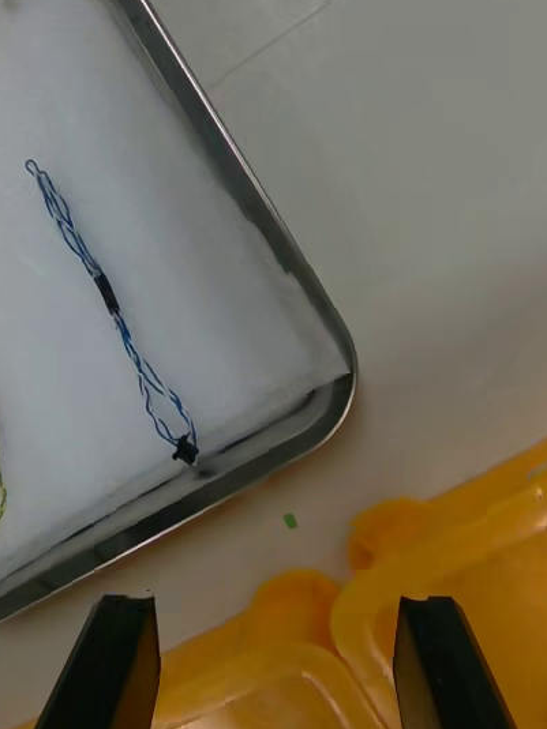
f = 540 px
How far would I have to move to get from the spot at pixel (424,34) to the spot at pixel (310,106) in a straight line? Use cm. 6 cm.
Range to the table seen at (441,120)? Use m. 0.23 m.
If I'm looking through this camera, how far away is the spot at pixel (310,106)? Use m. 0.23 m.
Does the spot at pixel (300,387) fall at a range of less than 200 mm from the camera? Nope.
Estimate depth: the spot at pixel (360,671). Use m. 0.20 m.
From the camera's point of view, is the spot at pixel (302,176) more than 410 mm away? Nope.
